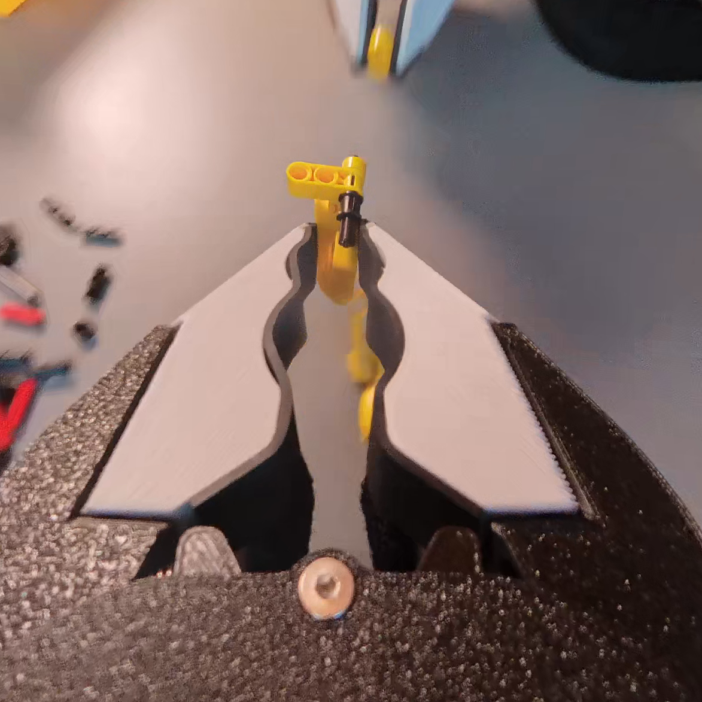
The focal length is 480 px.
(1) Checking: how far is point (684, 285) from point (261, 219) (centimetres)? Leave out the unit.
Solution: 20.2
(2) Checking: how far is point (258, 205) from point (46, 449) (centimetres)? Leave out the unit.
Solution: 16.4
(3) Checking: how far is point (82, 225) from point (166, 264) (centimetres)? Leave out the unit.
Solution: 4.1
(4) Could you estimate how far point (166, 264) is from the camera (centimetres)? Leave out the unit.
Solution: 20.0
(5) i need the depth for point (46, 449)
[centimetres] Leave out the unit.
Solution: 7.3
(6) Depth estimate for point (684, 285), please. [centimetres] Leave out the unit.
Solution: 23.0
